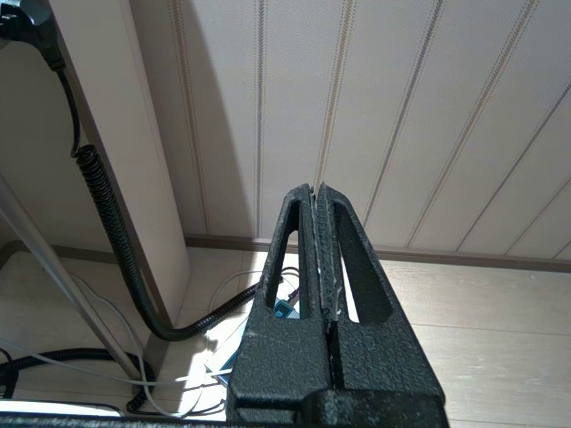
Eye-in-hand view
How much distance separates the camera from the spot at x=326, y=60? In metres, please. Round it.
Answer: 0.67
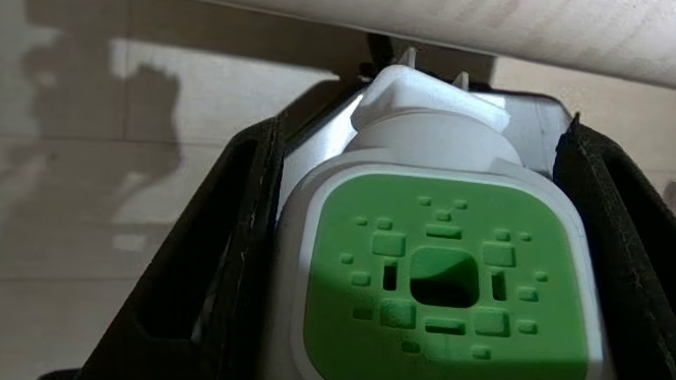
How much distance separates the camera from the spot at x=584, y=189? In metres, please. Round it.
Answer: 0.11
